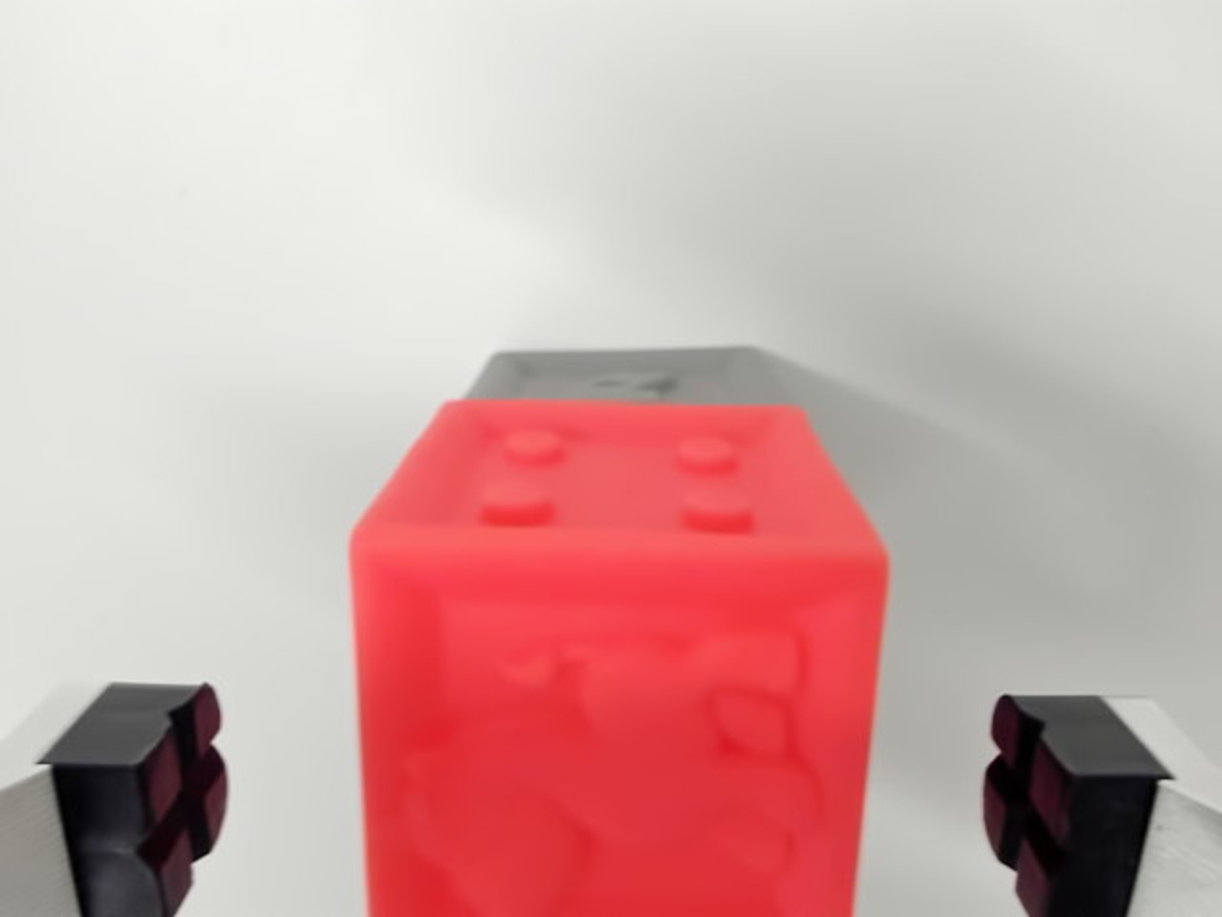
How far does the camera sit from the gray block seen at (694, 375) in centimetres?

18.4

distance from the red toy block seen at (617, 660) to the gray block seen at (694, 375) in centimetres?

9.1

